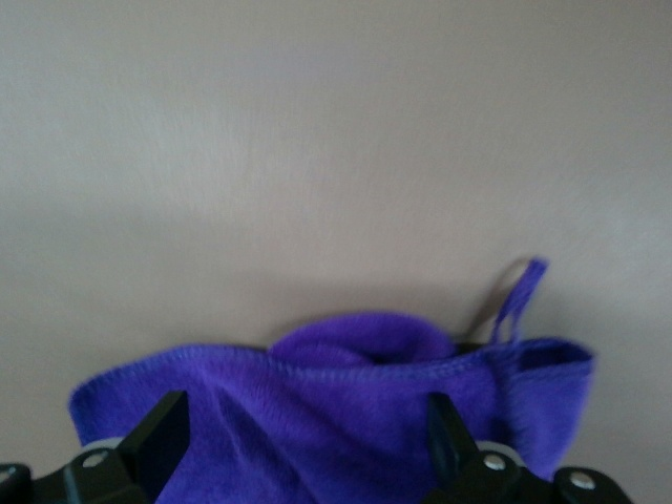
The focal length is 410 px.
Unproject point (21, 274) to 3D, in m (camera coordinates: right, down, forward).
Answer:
(-0.139, 0.009, 0.176)

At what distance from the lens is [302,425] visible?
150mm

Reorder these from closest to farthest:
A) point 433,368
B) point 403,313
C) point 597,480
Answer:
point 597,480
point 433,368
point 403,313

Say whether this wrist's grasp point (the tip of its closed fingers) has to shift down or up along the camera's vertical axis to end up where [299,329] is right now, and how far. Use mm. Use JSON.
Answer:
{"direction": "up", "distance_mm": 30}

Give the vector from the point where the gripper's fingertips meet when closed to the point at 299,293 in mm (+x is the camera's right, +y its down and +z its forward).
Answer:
(-5, -43, 5)

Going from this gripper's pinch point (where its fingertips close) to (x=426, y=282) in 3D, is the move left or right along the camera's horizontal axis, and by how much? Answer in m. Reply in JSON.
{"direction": "right", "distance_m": 0.047}

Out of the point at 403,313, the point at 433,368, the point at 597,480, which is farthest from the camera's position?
the point at 403,313

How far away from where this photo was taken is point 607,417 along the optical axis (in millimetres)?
163

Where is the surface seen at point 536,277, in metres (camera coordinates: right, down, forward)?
(0.078, 0.010, 0.160)

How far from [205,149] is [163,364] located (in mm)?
90

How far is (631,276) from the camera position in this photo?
160 millimetres

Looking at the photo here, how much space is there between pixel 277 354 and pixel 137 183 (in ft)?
0.31

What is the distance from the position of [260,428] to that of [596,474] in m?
0.11

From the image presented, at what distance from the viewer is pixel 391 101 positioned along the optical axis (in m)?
0.16

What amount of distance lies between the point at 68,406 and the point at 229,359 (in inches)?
2.80

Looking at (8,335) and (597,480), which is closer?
(597,480)

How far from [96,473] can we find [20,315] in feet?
0.37

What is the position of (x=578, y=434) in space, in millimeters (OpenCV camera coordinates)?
(97, 74, 164)

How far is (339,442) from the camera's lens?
150mm

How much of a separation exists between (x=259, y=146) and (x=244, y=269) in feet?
0.17

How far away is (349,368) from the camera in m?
0.15

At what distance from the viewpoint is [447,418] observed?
0.418 feet

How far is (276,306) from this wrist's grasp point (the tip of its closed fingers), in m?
0.04

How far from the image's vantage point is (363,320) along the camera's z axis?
0.517 feet

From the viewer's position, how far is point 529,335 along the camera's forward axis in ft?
0.54

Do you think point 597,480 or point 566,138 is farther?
point 566,138
